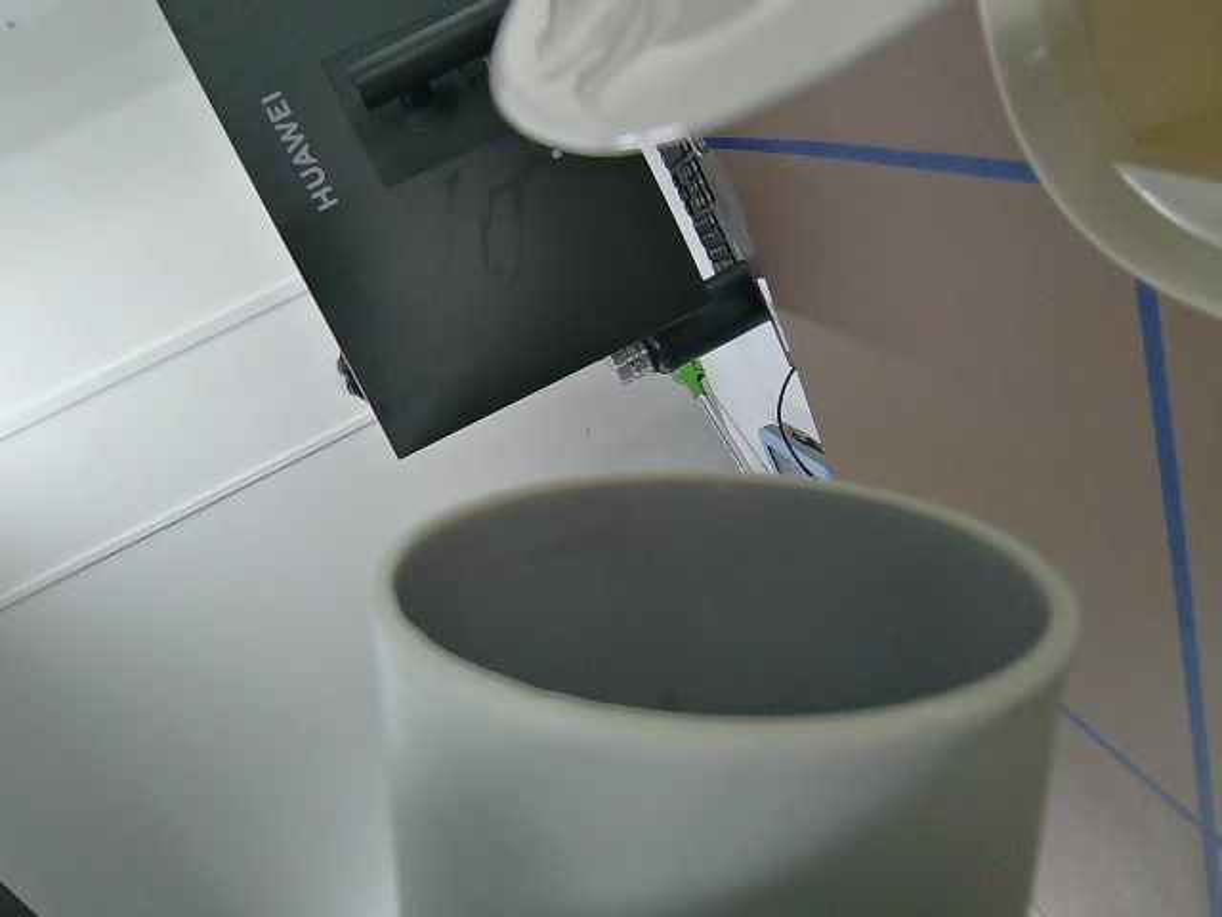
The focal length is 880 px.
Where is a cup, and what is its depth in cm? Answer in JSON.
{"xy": [745, 696], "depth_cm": 14.1}
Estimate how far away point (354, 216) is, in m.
0.751
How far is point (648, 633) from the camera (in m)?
0.143
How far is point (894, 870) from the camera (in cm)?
7.9
